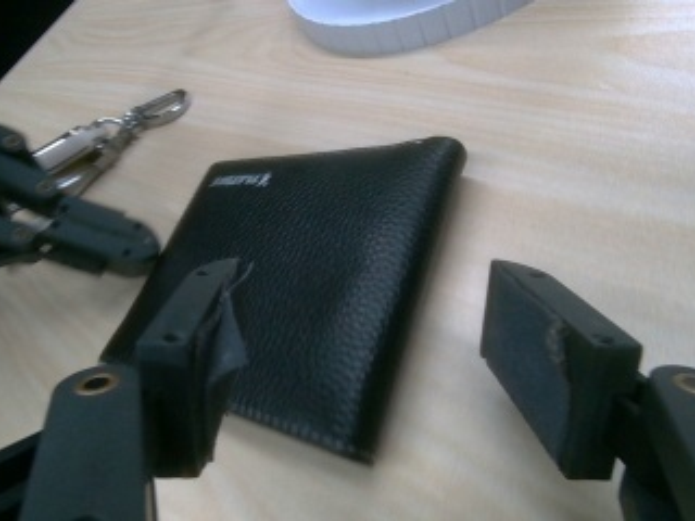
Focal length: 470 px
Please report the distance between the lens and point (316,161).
173 mm
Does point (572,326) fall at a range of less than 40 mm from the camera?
no
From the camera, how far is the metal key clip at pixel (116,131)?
278 mm
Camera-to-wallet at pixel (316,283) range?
144 mm
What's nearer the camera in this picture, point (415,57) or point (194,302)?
point (194,302)
